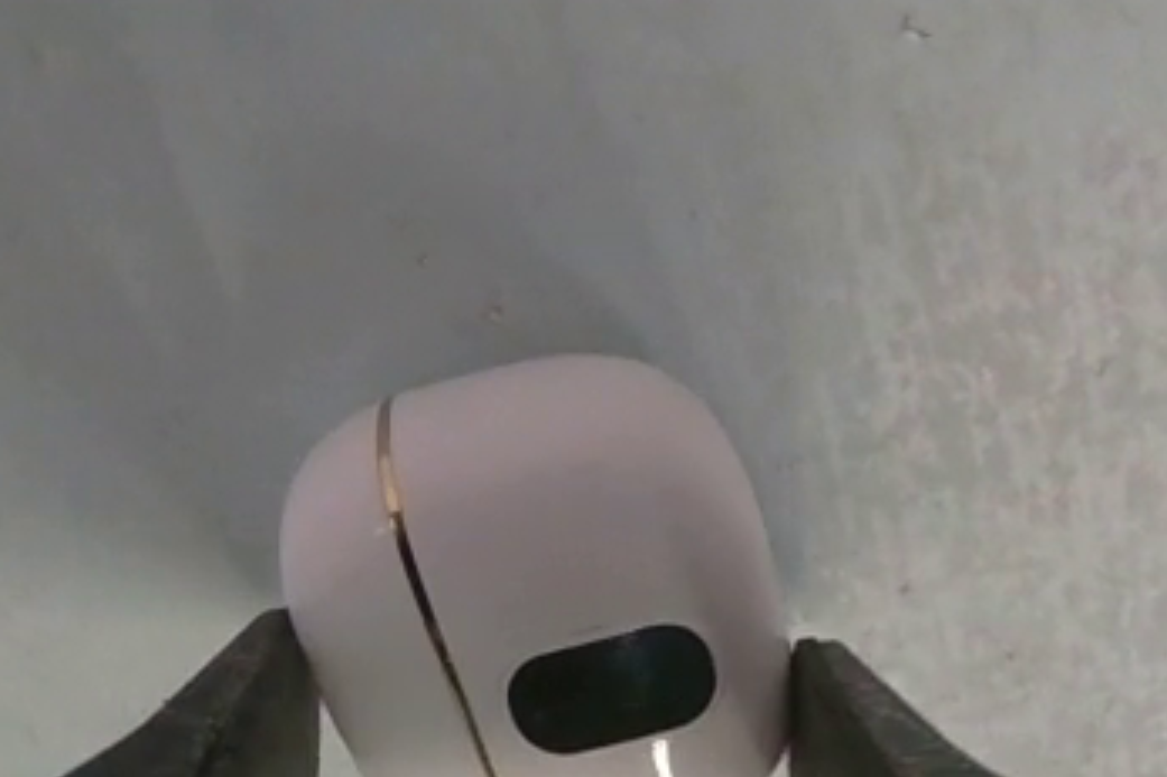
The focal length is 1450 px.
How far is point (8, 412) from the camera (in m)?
0.143
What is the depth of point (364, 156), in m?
0.129
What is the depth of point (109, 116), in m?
0.127
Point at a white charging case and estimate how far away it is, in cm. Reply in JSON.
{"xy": [519, 529], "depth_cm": 12.5}
